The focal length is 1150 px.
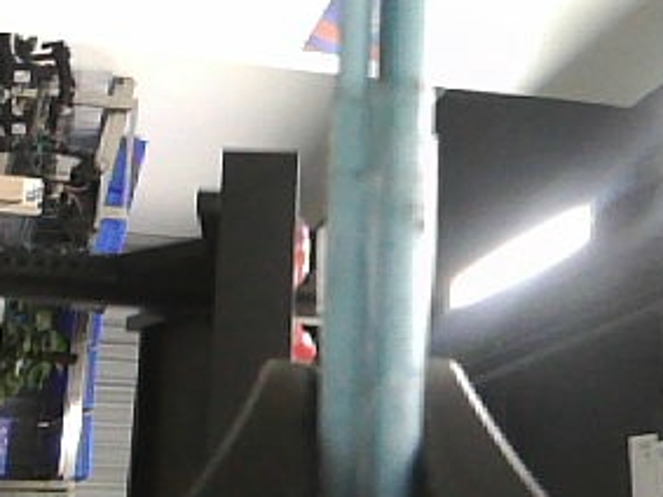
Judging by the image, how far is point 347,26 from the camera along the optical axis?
0.103 meters

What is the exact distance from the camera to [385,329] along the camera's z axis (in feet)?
0.330

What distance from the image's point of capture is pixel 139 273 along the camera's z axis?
185.1 cm

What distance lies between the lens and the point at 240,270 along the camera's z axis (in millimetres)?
1501

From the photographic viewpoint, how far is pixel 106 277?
1.846 m

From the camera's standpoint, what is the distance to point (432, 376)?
0.372 ft

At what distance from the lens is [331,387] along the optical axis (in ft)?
0.341

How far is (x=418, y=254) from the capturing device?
0.100 meters
